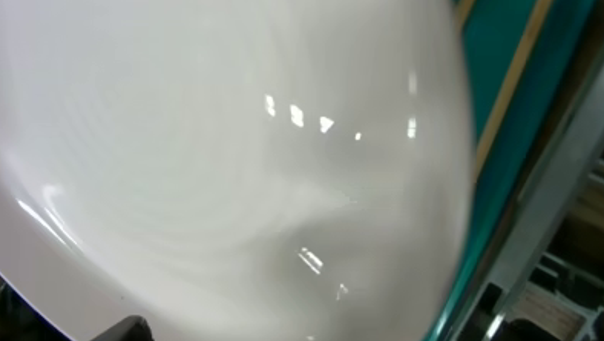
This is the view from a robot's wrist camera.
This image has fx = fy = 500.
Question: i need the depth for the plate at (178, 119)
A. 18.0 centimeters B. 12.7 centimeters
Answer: B

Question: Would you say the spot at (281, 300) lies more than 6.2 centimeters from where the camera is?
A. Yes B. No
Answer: A

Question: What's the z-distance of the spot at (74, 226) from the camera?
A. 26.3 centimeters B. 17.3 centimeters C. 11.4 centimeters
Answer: B

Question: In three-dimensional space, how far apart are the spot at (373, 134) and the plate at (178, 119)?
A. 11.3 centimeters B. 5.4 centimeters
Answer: B

